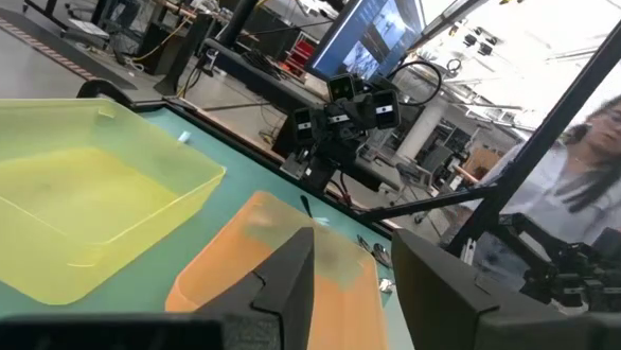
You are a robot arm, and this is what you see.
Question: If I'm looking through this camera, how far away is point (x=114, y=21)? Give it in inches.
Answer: roughly 141.3 inches

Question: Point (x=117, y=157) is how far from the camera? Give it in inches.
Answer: roughly 19.2 inches

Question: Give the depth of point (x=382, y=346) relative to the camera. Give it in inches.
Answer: roughly 11.9 inches

